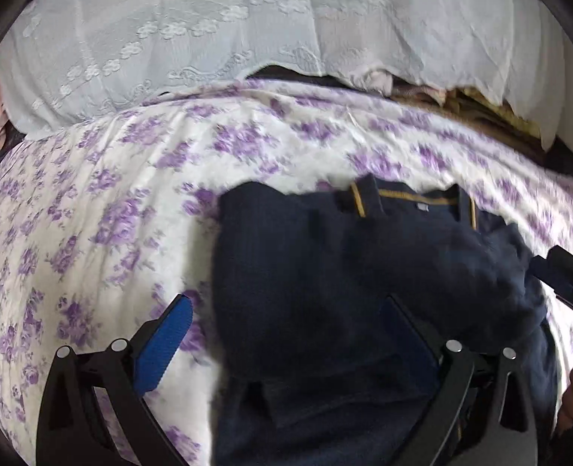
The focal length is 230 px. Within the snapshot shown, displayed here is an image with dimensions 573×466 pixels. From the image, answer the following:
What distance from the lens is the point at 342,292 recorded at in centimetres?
13.7

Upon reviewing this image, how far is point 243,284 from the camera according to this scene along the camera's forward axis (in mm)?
130

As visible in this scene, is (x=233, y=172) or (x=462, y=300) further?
(x=233, y=172)

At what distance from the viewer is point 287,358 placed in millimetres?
109

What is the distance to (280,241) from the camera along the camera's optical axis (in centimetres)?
15.1

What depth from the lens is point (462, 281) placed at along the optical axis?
0.140 meters

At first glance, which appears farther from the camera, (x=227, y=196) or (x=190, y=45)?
(x=190, y=45)

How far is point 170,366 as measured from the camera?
10.4cm

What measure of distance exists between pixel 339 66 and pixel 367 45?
2.94 inches

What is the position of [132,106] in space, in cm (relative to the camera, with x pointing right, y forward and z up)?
(-34.4, 37.2, 28.3)

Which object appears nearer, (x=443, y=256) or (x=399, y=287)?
(x=399, y=287)

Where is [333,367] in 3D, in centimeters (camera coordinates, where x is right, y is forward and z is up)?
(2.6, 10.9, -7.4)

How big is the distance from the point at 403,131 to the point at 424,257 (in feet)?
0.637

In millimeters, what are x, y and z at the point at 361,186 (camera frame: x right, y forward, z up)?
(69, 200, 42)

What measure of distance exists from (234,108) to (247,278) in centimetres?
24.9

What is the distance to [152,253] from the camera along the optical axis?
0.481 ft

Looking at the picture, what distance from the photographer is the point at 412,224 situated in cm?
17.9

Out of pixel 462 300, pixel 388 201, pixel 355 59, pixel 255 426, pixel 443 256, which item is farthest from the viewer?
pixel 355 59

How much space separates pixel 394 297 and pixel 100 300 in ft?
0.613

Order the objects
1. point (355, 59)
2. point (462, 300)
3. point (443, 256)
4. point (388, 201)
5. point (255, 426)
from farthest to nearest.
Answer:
point (355, 59) > point (388, 201) > point (443, 256) > point (462, 300) > point (255, 426)

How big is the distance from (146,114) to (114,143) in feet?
0.244

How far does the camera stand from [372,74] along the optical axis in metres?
0.361

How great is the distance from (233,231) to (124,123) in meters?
0.305
